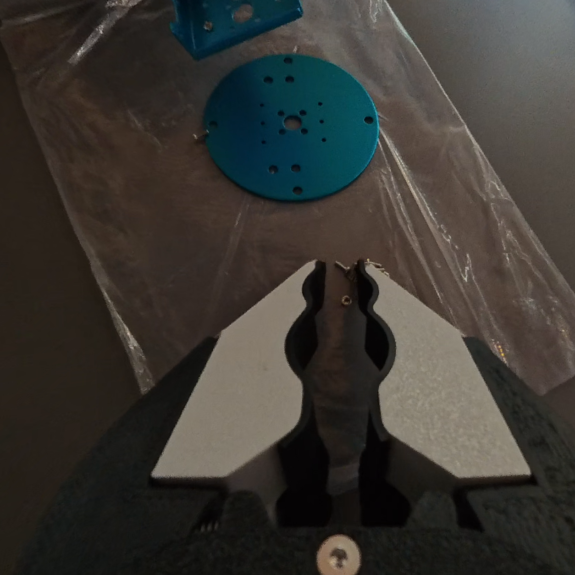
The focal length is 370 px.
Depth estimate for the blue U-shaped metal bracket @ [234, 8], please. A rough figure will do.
6 inches
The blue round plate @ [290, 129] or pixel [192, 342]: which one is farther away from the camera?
the blue round plate @ [290, 129]
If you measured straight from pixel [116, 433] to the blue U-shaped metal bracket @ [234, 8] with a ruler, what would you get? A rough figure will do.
6 inches
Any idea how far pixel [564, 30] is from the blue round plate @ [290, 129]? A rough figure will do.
6 inches
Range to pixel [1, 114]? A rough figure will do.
7 inches
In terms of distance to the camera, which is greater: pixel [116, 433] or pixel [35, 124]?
pixel [35, 124]
